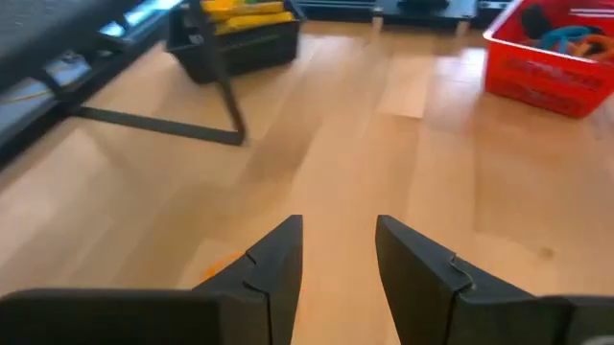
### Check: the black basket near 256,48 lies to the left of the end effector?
yep

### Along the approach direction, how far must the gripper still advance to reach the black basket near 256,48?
28.1 centimetres

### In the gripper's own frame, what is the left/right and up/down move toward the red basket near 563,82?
20.2 centimetres to the right and 4.1 centimetres up

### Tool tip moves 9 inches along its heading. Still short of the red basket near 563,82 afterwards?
nope

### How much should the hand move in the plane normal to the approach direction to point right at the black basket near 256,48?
7.1 centimetres to the left and 7.1 centimetres up

